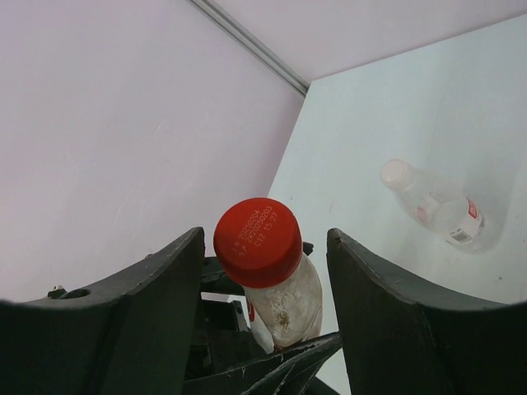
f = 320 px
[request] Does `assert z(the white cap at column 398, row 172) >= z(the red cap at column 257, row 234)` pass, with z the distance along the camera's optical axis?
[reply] yes
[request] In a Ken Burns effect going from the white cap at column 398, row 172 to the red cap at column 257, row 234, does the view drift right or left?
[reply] left
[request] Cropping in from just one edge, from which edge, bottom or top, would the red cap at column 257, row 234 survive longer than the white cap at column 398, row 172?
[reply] top
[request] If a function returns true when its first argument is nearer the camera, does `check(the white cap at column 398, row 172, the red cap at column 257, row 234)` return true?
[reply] no
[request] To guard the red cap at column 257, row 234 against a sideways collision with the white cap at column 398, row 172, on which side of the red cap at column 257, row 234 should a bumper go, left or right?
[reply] right
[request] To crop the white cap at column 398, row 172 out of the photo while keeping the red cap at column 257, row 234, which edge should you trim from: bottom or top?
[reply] top
